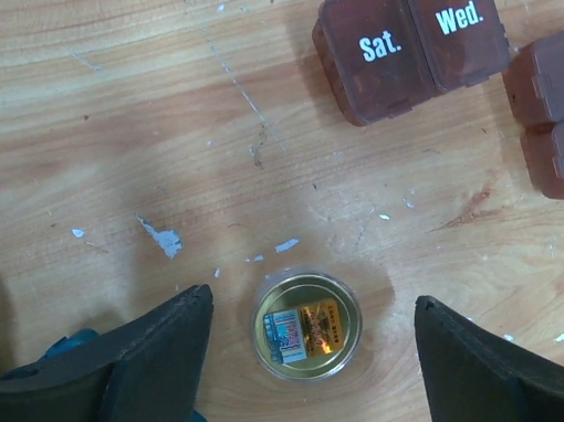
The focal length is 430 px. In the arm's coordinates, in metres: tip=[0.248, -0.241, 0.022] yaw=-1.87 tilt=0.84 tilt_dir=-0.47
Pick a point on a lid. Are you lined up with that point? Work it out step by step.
Lid: pixel (458, 24)
Spot straight below the gripper: (312, 302)
Error right in the picture: about 0.042 m
Error up in the picture: about 0.091 m
Picture right, in the arm's axes = (cos(yaw), sin(yaw)) = (cos(-1.87), sin(-1.87)) = (-0.295, -0.956)
Picture up, in the arm's axes = (-sin(yaw), cos(yaw)) = (0.956, -0.295)
Move = error right * picture right + error up * picture up = 0.042 * (-0.295, -0.956) + 0.091 * (0.956, -0.295) = (0.075, -0.067) m
Goal = tip + move = (0.248, -0.241) + (0.075, -0.067) = (0.323, -0.308) m
Distance to move = sqrt(0.075^2 + (-0.067)^2) = 0.101 m
Lined up (within 0.02 m)? 0.101 >= 0.02, so no
